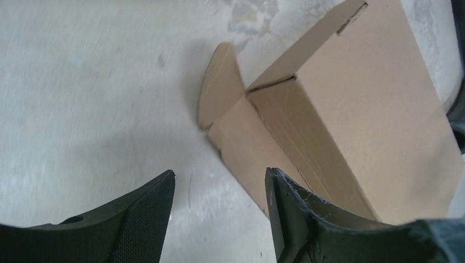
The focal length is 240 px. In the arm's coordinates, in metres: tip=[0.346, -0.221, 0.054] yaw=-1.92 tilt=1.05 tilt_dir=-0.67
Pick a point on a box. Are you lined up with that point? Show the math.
Box: at (336, 119)
Spot straight below the gripper: (199, 169)
Error right in the image ≈ 0.083 m
Error up in the image ≈ 0.038 m
Image right, in the arm's axes = (cos(yaw), sin(yaw)) = (cos(-1.92), sin(-1.92)) = (-0.342, -0.940)
Image up, in the arm's axes = (-sin(yaw), cos(yaw)) = (0.940, -0.342)
Move = error right · image right + error up · image up = 0.083 · (-0.342, -0.940) + 0.038 · (0.940, -0.342) = (0.007, -0.091) m
New position = tip + move = (0.346, -0.221) + (0.007, -0.091) = (0.353, -0.312) m
Length of the move = √(0.007² + (-0.091)²) = 0.091 m
Lined up (within 0.02 m)? 0.091 ≥ 0.02, so no
